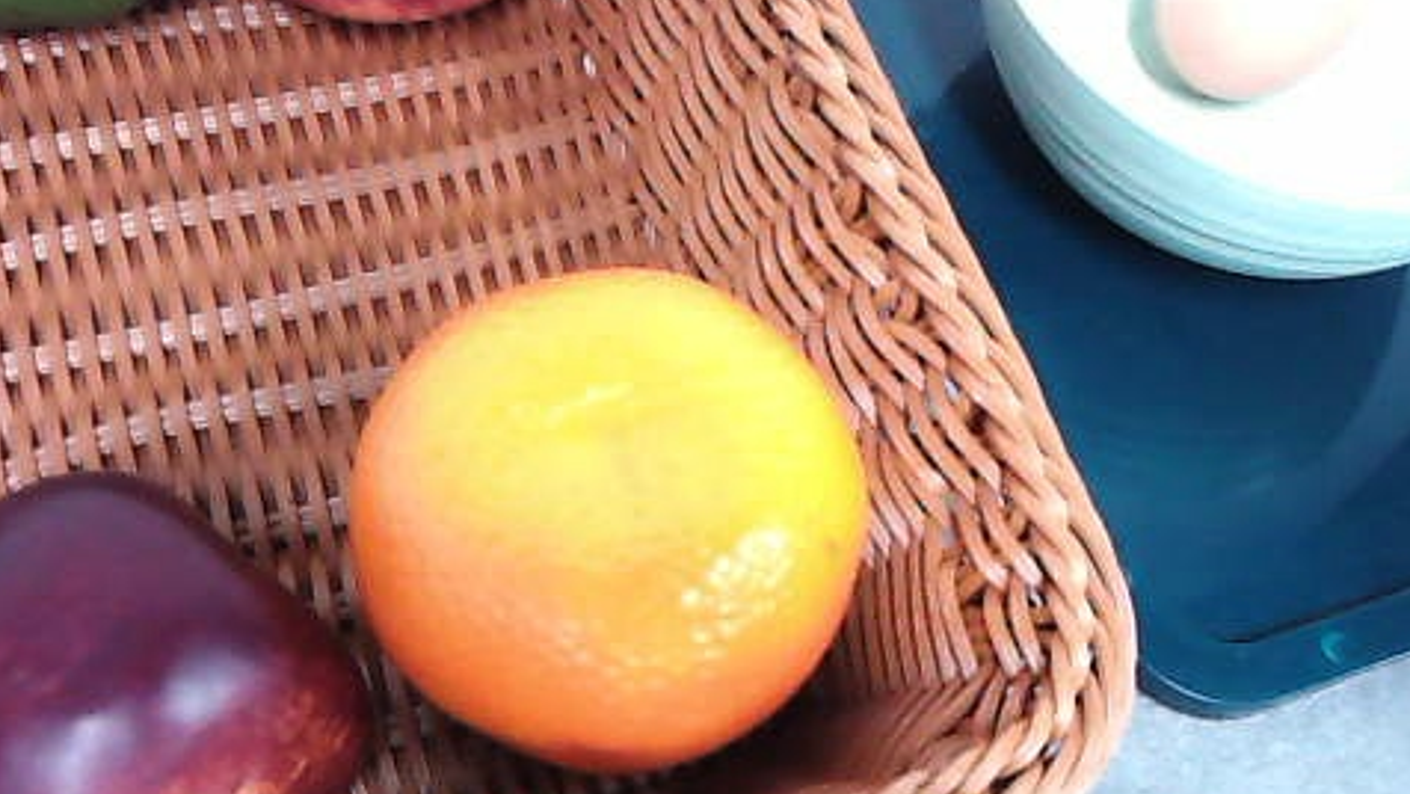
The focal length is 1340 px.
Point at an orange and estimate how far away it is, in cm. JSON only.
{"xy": [608, 499], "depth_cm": 18.1}
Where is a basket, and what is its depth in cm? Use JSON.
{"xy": [167, 232], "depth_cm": 25.3}
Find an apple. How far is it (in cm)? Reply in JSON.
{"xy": [122, 721], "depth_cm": 16.5}
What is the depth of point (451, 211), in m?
0.264
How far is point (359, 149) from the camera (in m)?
0.266
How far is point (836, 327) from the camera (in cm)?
22.8
